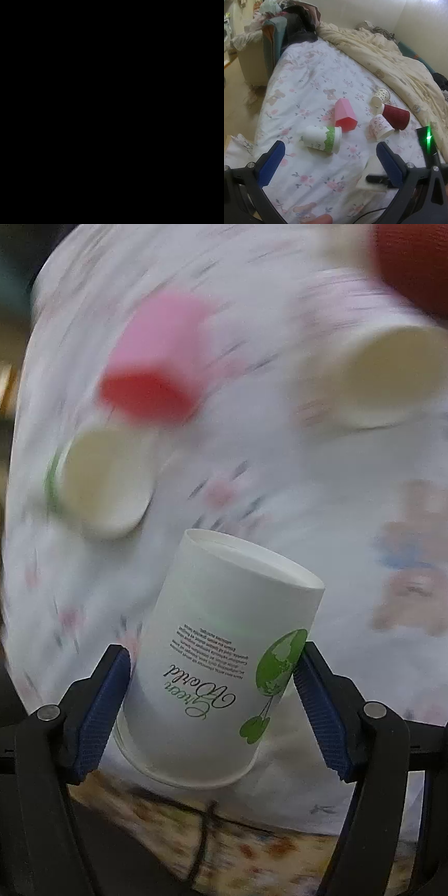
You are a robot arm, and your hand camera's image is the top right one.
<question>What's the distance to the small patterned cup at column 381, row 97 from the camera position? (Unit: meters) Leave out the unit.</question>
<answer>0.412</answer>
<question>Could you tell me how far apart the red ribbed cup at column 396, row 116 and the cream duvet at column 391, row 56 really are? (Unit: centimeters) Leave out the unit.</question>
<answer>72.5</answer>
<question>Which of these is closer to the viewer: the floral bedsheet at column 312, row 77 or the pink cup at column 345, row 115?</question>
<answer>pink cup</answer>
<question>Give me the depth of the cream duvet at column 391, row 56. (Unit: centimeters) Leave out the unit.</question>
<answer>78.8</answer>
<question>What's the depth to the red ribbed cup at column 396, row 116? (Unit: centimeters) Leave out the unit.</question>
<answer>36.0</answer>
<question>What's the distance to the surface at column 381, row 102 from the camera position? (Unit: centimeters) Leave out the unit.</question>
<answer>40.9</answer>
